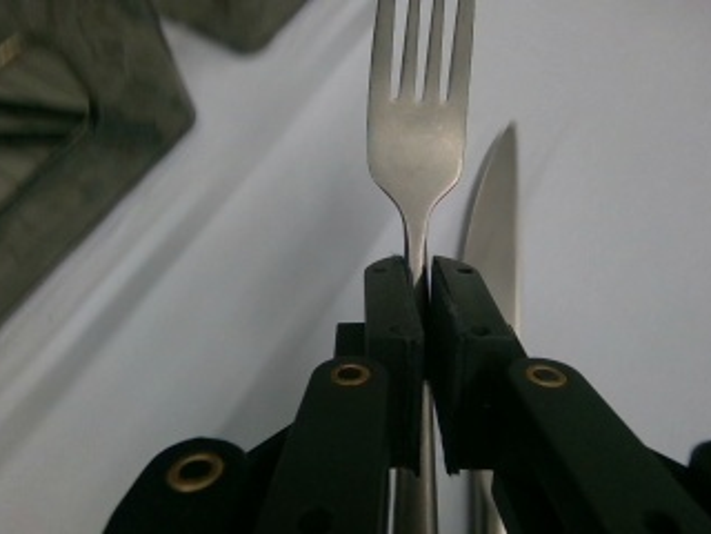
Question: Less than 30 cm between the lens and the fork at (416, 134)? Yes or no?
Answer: yes

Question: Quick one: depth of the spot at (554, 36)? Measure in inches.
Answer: 7.9

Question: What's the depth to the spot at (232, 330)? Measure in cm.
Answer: 15.4

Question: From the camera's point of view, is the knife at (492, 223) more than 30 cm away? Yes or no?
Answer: no

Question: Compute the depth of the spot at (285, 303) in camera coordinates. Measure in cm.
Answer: 15.7

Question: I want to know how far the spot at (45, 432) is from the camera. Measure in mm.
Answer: 143

